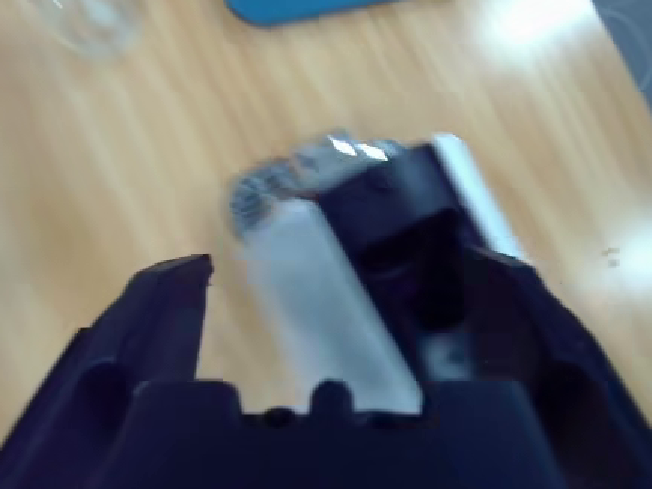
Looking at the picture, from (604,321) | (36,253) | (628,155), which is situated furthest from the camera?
(628,155)

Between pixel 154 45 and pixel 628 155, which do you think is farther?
pixel 628 155

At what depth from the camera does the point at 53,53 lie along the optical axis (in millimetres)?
357

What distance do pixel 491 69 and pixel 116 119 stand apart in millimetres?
322

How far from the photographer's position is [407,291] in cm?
14.6

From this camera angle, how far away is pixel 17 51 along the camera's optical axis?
0.35m

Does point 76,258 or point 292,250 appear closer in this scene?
point 292,250

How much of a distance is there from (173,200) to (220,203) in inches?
1.39

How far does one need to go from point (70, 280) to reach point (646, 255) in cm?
48.9

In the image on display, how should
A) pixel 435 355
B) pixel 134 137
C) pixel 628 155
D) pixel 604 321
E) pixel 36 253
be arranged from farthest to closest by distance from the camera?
pixel 628 155 → pixel 604 321 → pixel 134 137 → pixel 36 253 → pixel 435 355

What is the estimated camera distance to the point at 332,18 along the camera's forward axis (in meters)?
0.40

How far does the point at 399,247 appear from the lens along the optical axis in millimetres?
149

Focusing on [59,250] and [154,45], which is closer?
[59,250]

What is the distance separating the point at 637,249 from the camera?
0.41 meters

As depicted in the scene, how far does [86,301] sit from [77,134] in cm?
12.8

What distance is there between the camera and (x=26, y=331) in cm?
32.2

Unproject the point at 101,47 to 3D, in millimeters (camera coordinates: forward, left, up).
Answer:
(364, 175, 154)

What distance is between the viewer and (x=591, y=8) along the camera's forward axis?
0.44 meters

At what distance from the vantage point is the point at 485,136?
402mm

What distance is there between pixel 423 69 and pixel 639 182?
227 millimetres

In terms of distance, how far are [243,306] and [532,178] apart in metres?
0.28

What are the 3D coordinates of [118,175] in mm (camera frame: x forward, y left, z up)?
(350, 159, 53)

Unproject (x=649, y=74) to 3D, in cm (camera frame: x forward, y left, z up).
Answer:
(136.6, -97.4, 51.1)
